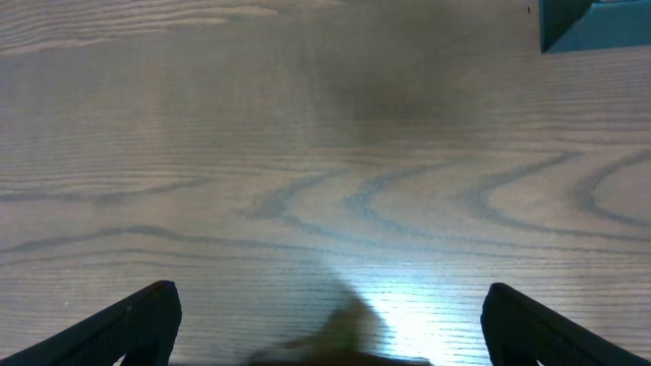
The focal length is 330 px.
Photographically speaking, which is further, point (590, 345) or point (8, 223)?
point (8, 223)

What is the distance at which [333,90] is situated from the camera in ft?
1.139

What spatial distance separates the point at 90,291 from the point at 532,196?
1.600 feet

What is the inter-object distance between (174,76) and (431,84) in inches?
11.33

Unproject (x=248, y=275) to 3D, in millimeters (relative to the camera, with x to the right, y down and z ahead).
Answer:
(-84, 97, 349)

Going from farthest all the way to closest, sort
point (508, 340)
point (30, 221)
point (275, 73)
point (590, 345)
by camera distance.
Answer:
point (30, 221), point (275, 73), point (508, 340), point (590, 345)

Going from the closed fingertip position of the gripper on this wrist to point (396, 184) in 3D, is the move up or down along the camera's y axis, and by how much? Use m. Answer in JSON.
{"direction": "up", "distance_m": 0.033}

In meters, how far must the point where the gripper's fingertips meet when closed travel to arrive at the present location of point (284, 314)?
0.268

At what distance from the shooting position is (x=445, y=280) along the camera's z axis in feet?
1.033

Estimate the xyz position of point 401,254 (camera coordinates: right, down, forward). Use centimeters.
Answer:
(7.2, 7.0, 32.3)

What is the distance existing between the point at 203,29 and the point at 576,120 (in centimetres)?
40.0

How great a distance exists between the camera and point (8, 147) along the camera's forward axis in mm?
416

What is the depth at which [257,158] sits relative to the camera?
0.356 meters

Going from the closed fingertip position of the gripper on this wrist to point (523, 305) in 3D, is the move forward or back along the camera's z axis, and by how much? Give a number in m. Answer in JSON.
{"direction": "back", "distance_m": 0.019}

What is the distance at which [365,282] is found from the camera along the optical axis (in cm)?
32.7

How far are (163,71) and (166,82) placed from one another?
0.048 ft

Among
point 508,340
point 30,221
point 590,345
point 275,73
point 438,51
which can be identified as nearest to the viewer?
point 590,345

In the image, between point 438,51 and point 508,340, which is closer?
point 508,340

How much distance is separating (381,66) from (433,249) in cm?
19.1

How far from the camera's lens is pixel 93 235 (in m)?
0.385

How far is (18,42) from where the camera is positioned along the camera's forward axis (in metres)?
0.425

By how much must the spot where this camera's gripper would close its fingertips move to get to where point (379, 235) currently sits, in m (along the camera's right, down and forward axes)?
(0.053, 0.018, 0.233)

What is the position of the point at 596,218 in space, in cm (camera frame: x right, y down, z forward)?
(24.4, 3.1, 29.6)

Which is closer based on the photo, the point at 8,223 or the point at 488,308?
the point at 488,308

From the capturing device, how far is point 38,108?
1.353 feet

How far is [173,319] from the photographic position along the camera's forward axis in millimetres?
99

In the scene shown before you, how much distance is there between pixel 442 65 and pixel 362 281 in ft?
0.754
